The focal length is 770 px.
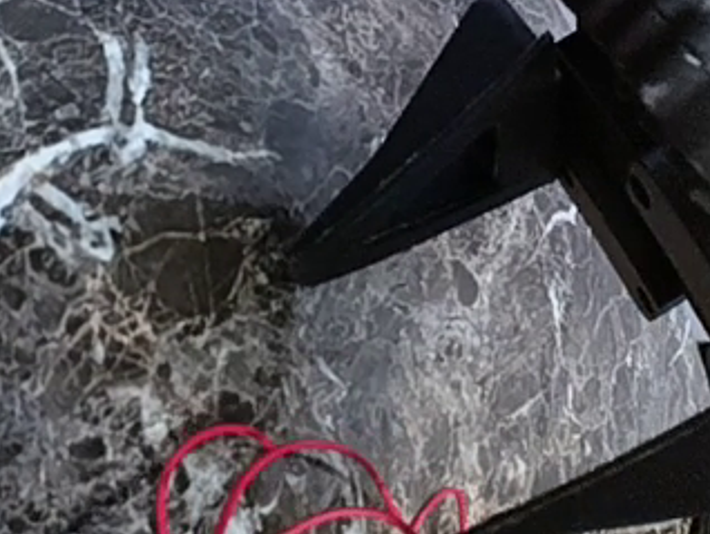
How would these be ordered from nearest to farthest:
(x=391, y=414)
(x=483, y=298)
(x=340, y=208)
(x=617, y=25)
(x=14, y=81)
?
1. (x=617, y=25)
2. (x=14, y=81)
3. (x=340, y=208)
4. (x=391, y=414)
5. (x=483, y=298)

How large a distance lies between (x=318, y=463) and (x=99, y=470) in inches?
2.43

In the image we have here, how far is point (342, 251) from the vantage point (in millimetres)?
184

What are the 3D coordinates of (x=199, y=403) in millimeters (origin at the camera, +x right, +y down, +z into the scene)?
(-32, 29, 156)

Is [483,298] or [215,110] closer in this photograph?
[215,110]

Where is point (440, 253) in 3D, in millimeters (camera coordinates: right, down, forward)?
(28, -4, 252)

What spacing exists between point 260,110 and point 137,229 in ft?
0.191

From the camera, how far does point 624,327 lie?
390 millimetres

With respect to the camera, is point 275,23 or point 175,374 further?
point 275,23

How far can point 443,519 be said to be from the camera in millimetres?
217

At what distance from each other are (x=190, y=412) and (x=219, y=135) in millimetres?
68

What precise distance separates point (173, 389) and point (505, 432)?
0.143 meters

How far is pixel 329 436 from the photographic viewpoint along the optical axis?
0.186 meters

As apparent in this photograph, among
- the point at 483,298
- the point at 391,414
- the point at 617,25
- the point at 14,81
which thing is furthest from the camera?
the point at 483,298

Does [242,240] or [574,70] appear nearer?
[574,70]

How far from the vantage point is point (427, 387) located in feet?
0.742

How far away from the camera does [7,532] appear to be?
0.115 m

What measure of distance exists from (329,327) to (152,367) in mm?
59

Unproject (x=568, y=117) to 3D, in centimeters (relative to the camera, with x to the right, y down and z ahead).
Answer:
(5.3, -3.5, 18.1)

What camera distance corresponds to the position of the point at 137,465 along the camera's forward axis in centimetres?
14.0

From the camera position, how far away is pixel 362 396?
7.87 inches

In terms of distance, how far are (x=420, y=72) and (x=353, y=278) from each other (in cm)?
10.4

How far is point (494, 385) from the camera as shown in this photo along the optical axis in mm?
259
